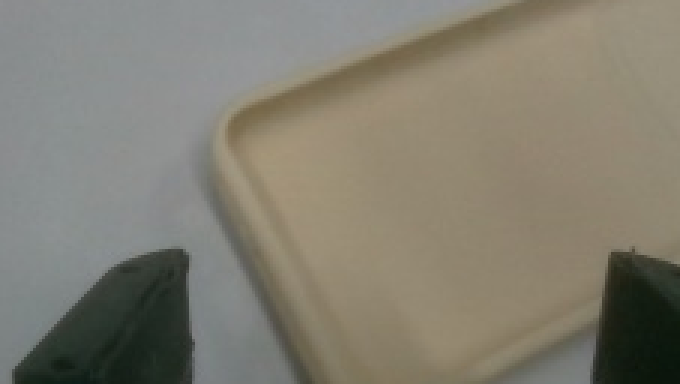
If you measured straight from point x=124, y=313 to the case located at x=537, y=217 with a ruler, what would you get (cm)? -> 11.1cm.
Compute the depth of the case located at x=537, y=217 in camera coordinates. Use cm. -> 15.8cm.
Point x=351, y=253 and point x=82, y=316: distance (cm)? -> 8.1cm.
